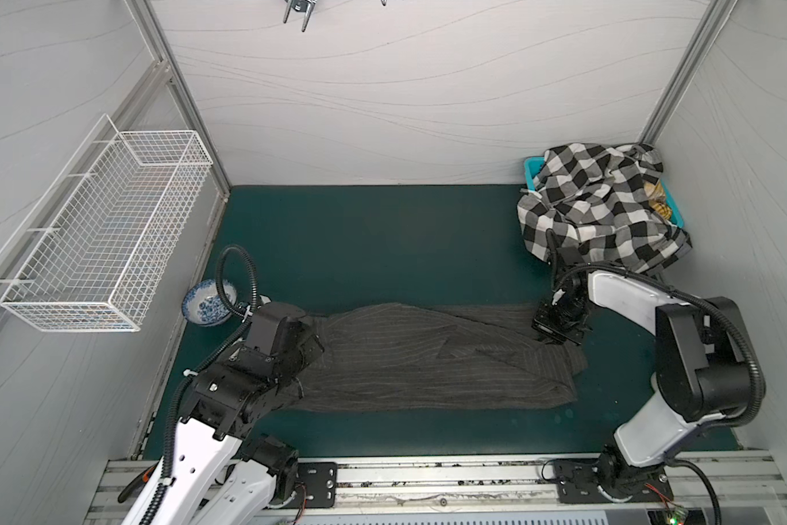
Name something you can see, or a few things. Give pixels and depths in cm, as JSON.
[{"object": "teal plastic basket", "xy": [532, 167], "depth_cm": 116.8}, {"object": "aluminium base rail", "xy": [450, 485], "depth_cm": 76.3}, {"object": "yellow patterned cloth", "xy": [652, 191], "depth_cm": 108.2}, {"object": "white wire basket", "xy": [88, 259], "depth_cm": 68.7}]
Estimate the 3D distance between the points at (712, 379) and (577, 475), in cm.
39.6
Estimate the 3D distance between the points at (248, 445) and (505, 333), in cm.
54.5
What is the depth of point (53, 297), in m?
0.627
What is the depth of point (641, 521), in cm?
72.0
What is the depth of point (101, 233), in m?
0.717
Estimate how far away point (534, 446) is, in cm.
79.9
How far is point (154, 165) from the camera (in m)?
0.830
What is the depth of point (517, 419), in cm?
82.8
